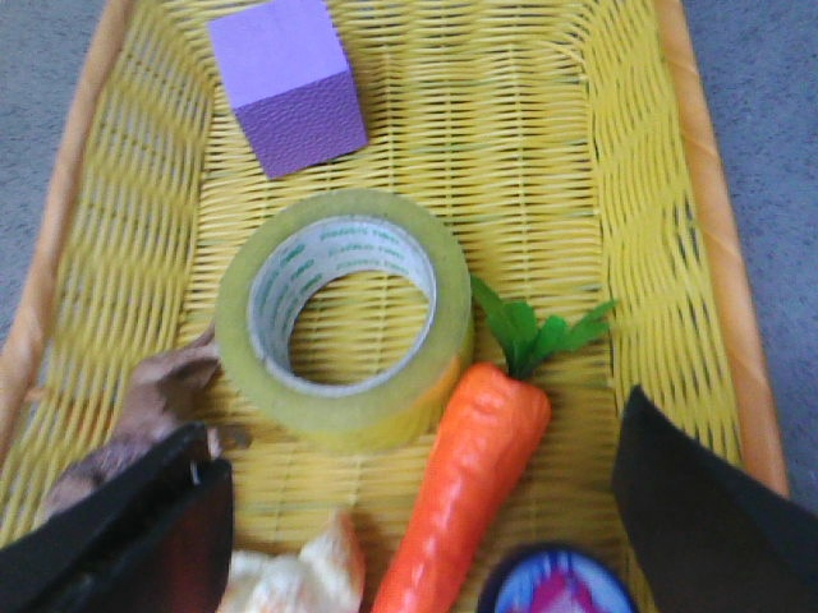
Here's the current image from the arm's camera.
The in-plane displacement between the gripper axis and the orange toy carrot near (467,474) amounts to 2.0cm right and 8.1cm down.
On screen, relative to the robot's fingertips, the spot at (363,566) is lower.
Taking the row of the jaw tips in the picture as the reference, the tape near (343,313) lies above it.
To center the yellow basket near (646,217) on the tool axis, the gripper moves 10.3cm right and 0.3cm up.
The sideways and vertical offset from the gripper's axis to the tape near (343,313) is 3.7cm left and 5.4cm down.
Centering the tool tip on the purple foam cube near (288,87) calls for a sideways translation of 6.0cm left.
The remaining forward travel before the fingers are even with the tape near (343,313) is 20.3cm.
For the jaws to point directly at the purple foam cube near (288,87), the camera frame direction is up.
